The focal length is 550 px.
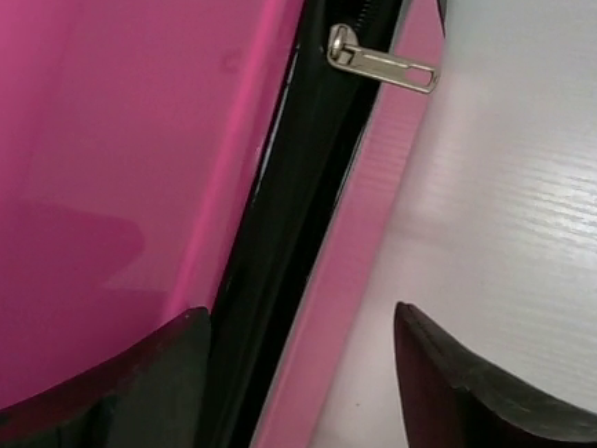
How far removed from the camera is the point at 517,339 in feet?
0.81

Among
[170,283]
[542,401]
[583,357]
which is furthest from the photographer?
[583,357]

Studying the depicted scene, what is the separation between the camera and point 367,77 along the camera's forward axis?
0.546 ft

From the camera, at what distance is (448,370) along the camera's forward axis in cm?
9.4

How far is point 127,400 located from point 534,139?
23.6 cm

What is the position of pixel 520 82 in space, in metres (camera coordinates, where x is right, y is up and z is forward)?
(0.112, 0.071, 0.272)

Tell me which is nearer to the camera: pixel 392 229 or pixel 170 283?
pixel 170 283

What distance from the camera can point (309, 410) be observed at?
0.873 feet

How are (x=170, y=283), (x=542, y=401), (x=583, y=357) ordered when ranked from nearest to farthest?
1. (x=542, y=401)
2. (x=170, y=283)
3. (x=583, y=357)

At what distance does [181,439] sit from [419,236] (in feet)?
0.60

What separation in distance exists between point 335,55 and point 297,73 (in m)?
0.01

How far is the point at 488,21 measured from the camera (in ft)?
0.94

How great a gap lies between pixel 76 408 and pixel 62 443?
0.01m

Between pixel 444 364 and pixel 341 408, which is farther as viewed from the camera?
pixel 341 408

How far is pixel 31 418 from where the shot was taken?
76 millimetres

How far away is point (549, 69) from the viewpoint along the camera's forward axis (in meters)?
0.27

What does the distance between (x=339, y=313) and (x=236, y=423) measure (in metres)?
0.11

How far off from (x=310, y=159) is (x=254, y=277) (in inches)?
1.54

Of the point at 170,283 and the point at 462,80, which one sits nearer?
the point at 170,283

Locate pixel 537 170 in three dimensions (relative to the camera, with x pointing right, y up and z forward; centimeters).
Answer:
(11.5, 2.6, 26.0)

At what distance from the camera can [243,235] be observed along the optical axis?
0.516ft

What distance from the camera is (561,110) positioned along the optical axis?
0.856 feet

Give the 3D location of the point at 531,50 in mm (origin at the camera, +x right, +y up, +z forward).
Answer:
(118, 88, 273)
